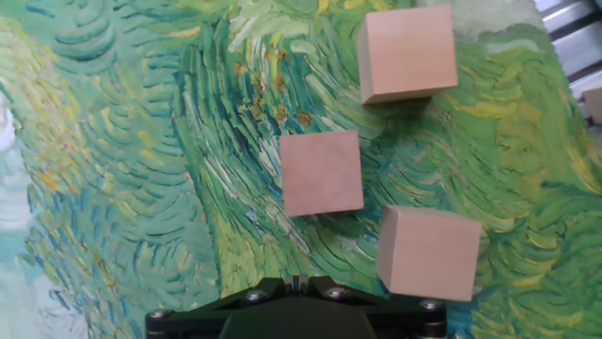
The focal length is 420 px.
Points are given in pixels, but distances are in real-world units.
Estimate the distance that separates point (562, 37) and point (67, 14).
Around 0.42 m, point to point.

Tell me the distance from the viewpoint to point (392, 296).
0.37 m or so.

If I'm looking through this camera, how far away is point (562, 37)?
It's 0.36 m away.

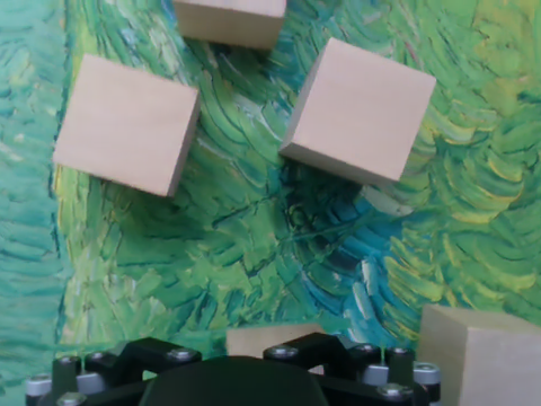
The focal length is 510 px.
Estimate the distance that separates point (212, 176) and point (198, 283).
Around 0.07 m, point to point.

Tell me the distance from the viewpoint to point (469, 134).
0.34 m or so.

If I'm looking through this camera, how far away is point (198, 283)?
It's 0.32 m away.

